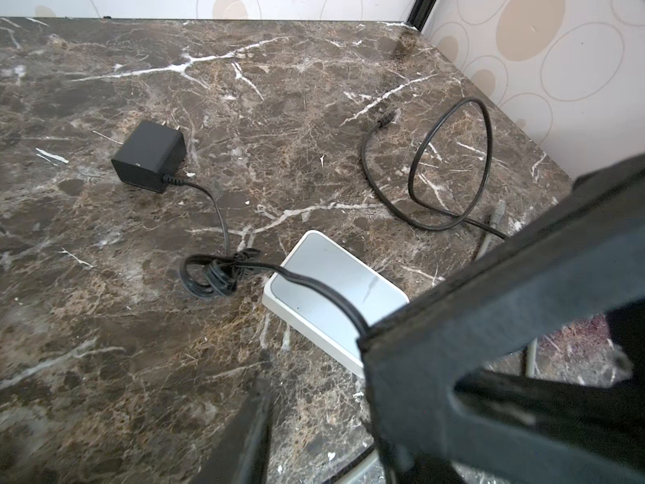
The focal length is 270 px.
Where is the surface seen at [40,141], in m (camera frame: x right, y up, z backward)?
(-0.234, 0.078, -0.227)

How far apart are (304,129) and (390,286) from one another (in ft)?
0.66

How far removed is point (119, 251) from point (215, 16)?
15.21 inches

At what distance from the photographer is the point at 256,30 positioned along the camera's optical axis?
15.56 inches

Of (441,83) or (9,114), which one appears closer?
(9,114)

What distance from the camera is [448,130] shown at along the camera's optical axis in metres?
0.41

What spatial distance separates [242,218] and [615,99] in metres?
0.59

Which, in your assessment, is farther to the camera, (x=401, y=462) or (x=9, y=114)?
(x=9, y=114)

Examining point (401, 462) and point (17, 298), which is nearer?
point (401, 462)

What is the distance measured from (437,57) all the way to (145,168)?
1.820 ft

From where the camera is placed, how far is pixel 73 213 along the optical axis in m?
0.21

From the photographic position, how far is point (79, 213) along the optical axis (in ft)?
0.68

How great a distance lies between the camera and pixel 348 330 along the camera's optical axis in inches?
7.78

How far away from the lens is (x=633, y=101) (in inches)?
16.06

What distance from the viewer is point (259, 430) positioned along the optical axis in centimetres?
6.8

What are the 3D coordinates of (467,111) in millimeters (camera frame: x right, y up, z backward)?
(244, 204, -453)

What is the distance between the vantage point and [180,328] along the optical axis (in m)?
0.19

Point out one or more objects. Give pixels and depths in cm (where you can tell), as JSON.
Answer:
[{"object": "white switch", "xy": [336, 268], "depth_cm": 21.9}, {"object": "black adapter", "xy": [150, 157], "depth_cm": 21.9}, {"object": "knotted coil", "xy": [211, 277], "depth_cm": 19.9}, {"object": "thin black plug cord", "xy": [321, 289]}]
